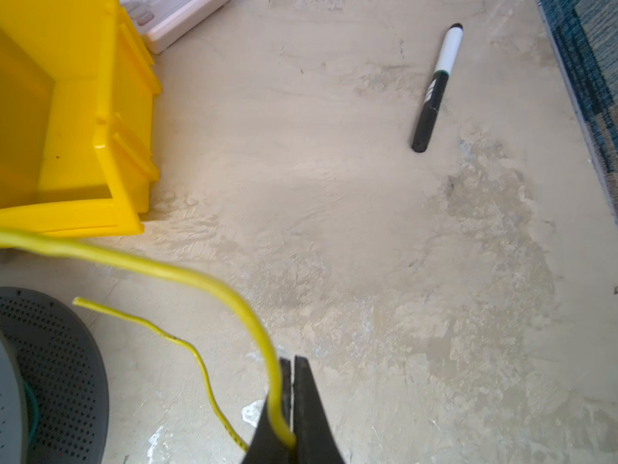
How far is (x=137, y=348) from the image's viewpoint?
0.198 metres

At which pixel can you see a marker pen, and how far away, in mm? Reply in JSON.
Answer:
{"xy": [436, 89], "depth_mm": 262}

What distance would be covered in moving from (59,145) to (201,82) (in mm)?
143

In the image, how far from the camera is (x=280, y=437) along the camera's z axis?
6.2 cm

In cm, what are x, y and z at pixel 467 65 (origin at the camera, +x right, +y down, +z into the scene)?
(16.8, -16.7, 29.0)

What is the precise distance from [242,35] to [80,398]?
34.6cm

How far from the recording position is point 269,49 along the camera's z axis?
0.278m

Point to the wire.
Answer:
(166,273)

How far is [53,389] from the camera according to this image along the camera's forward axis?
0.609ft

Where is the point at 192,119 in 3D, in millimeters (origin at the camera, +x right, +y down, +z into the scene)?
(-116, -104, 250)

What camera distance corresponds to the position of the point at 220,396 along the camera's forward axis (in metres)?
0.195

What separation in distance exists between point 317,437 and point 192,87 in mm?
295

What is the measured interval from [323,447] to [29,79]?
1.121ft

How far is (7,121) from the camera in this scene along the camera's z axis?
0.194 meters

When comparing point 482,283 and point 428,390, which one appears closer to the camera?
point 428,390

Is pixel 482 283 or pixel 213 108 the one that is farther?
pixel 213 108

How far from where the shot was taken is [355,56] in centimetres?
28.4

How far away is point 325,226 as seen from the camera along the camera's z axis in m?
0.235

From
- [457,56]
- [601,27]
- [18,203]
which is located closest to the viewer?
[18,203]
